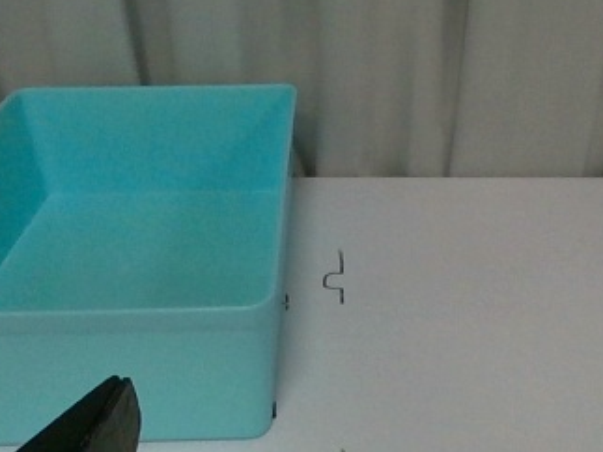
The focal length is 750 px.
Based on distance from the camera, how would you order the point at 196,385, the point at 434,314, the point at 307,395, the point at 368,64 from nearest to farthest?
the point at 196,385
the point at 307,395
the point at 434,314
the point at 368,64

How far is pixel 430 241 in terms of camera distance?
61.0 cm

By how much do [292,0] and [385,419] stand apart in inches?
12.92

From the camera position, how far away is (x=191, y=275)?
56.2 cm

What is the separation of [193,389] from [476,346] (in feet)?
0.650

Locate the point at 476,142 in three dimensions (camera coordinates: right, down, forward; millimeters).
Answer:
(150, -71, 628)

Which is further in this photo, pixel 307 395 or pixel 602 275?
pixel 602 275

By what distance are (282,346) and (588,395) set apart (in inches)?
7.79

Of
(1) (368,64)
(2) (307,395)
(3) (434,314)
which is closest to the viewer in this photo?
(2) (307,395)

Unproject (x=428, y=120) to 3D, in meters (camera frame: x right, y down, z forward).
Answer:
(0.107, -0.088, 0.618)

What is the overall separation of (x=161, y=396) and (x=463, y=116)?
352 millimetres

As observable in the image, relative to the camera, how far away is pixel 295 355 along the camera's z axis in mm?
489

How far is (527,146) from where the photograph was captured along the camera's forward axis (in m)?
0.629

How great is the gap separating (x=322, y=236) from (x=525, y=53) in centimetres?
22.2

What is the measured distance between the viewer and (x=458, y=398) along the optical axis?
1.481 ft

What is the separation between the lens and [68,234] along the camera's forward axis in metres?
0.623

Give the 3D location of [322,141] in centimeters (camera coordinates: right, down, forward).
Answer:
(1.9, -7.3, 64.2)

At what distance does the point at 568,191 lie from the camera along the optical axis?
26.69 inches

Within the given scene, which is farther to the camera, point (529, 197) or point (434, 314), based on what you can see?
point (529, 197)

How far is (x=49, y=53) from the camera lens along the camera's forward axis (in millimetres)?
614

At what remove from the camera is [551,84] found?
598 millimetres

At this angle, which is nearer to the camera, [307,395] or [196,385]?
[196,385]

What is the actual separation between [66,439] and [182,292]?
0.461 m
